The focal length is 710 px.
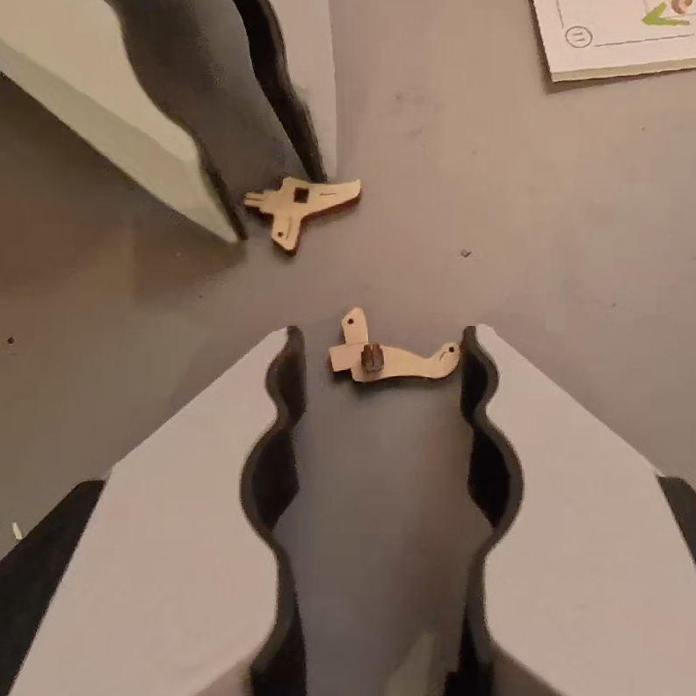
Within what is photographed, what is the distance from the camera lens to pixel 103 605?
75mm

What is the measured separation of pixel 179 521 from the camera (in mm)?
86

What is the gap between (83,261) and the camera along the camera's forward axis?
0.554 ft

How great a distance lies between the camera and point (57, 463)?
155mm

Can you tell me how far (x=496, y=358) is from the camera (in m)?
0.119

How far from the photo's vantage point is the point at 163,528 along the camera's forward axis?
0.085 m
